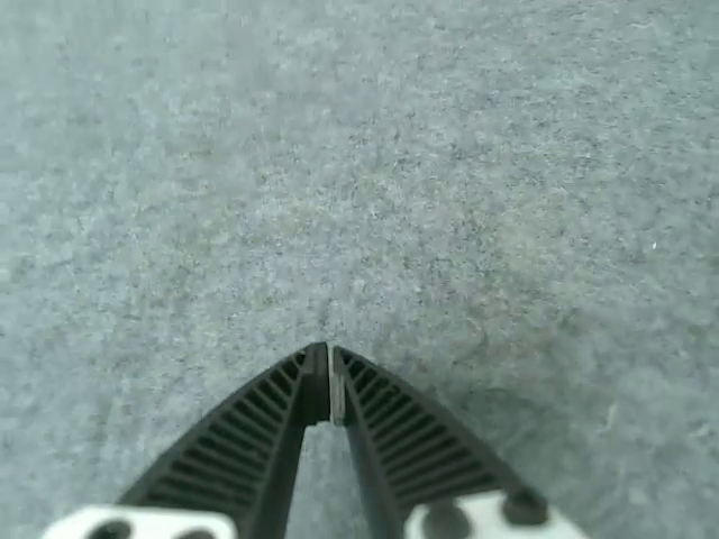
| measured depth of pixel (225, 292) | 217 millimetres. |
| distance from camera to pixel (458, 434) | 95 millimetres. |
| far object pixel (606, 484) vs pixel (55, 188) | Pixel (55, 188). |
